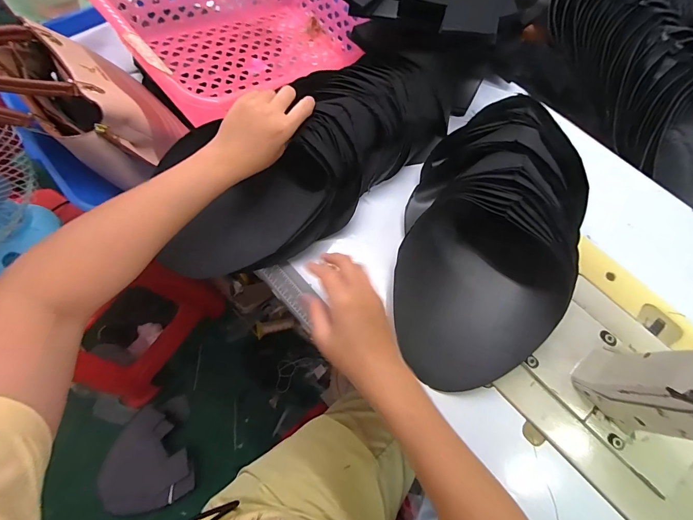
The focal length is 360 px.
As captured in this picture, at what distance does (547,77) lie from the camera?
59.3 cm

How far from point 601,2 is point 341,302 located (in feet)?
2.40

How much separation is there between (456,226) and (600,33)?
19.52 inches

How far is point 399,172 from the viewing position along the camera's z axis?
0.52 m

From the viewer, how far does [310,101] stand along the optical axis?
43.0cm

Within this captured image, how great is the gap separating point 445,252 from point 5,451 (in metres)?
0.40

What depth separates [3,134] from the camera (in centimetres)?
52.7

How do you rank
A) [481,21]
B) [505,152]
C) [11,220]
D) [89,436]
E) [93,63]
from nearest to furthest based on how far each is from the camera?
[505,152] < [481,21] < [93,63] < [11,220] < [89,436]

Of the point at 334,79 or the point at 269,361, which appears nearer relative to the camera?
the point at 334,79

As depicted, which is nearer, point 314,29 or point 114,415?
point 314,29

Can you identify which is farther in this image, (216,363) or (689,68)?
(216,363)

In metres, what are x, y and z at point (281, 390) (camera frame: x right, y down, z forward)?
(-0.198, 0.404, 1.121)

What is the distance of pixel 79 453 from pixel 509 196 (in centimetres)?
127.6

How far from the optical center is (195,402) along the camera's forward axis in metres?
1.09

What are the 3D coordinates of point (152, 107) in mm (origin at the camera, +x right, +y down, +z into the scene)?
(-317, -252, 589)

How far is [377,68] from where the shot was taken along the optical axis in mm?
506

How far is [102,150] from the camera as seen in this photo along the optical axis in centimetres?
51.0

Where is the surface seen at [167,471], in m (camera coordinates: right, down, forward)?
(-0.486, 0.577, 1.000)

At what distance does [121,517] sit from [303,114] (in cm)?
111.5

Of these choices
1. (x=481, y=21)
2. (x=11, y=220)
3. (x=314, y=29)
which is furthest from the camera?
(x=314, y=29)

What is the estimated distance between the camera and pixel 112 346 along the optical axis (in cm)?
115.0

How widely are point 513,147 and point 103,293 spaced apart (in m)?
0.45

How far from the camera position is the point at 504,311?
403mm
